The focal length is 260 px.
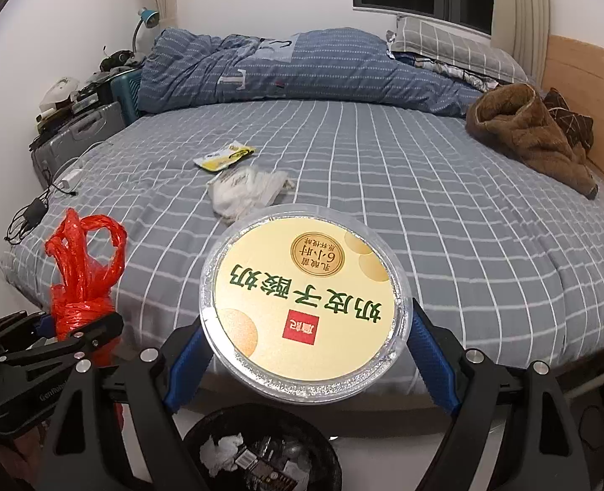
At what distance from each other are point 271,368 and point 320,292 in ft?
0.11

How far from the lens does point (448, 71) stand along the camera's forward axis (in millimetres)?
736

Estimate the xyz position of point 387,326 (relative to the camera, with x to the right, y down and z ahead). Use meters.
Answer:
(0.033, 0.032, 0.093)

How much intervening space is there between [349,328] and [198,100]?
115.6 centimetres

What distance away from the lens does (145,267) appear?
27.5 cm

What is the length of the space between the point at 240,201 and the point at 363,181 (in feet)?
0.66

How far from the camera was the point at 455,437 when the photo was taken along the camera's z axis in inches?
1.60

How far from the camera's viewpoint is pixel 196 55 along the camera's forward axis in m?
0.83

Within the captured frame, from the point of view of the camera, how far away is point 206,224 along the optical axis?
0.34 metres

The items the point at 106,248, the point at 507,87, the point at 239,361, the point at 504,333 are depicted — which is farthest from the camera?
the point at 507,87

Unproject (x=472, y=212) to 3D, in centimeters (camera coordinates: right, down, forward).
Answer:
(26.6, -5.0, 33.9)

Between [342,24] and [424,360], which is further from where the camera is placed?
[342,24]

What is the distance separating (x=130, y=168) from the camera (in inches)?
19.83

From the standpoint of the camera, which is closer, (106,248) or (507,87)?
(106,248)

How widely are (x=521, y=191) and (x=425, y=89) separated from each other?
0.62m

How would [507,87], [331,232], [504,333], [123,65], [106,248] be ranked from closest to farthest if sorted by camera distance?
[331,232]
[504,333]
[106,248]
[507,87]
[123,65]

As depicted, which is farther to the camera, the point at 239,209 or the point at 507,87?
the point at 507,87

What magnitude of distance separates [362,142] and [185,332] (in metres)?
0.56

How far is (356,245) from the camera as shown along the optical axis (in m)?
0.11

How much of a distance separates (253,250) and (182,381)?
0.192ft

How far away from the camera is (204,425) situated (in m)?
0.36

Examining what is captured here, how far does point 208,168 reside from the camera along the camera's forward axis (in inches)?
17.28

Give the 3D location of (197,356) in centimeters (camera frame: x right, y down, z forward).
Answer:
(-3.9, 4.1, 8.4)
